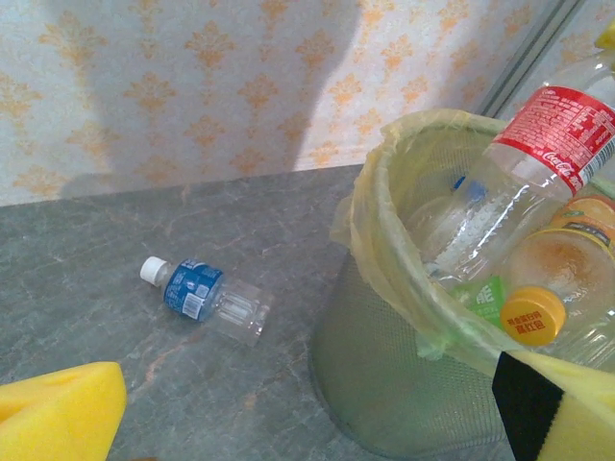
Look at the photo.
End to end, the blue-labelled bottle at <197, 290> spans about 159 mm.
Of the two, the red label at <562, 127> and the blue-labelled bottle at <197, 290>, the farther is the blue-labelled bottle.
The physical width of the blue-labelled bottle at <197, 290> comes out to 60 mm.
